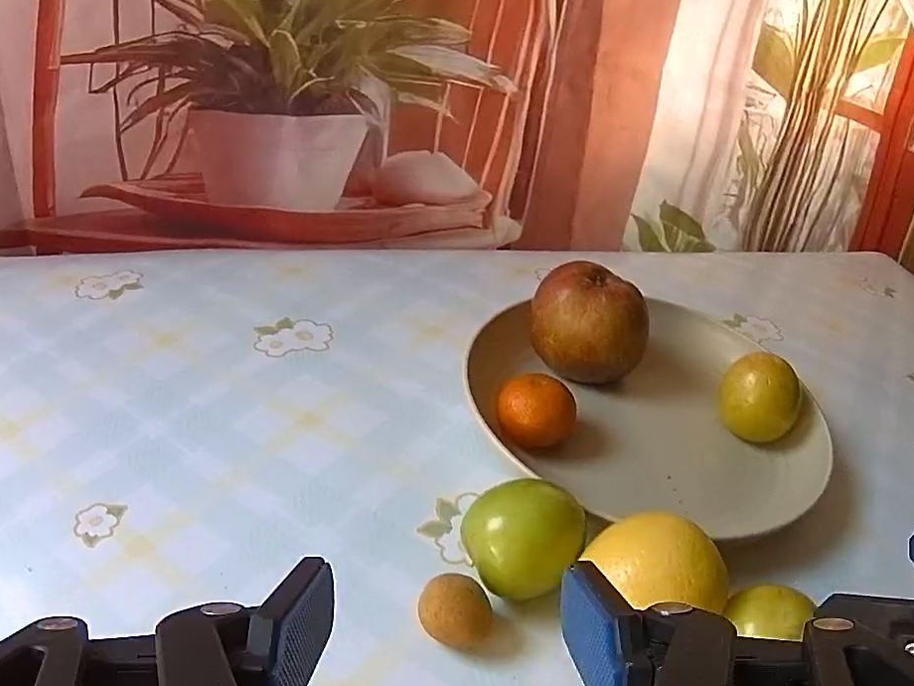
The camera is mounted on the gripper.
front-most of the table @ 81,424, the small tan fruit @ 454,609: small tan fruit
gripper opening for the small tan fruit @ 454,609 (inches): 1.2
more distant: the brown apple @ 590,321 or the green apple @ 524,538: brown apple
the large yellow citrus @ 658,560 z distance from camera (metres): 0.244
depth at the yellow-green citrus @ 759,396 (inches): 14.1
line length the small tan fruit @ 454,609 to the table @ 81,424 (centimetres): 20.6
